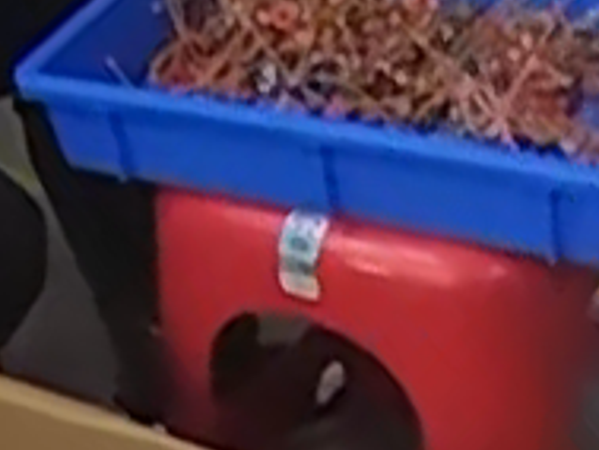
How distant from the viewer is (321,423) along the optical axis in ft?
5.857

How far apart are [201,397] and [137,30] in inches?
10.82

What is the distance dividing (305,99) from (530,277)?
22.5cm

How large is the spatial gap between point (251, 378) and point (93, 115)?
15.64 inches

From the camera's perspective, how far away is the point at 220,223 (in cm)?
133.5

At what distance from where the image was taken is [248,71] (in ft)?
4.559

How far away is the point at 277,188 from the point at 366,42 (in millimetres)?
153

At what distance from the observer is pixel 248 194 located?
1308 mm

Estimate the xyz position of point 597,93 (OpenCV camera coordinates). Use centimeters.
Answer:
(20.3, -9.0, 128.8)

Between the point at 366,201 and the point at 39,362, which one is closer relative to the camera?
the point at 366,201

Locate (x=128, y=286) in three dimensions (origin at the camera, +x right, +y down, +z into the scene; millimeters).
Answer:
(-136, 49, 1521)

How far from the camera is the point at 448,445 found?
1.256m

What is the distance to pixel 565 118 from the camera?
1.268 m

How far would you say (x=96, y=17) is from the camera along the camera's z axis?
1.397 metres

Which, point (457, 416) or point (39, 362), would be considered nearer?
point (457, 416)

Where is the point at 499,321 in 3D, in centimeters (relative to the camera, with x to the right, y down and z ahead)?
(13.3, 6.4, 125.3)

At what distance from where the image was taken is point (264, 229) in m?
1.314

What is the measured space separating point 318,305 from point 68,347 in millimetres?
460

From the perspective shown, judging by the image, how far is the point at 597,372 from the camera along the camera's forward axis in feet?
4.283

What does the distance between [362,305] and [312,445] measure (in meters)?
0.523
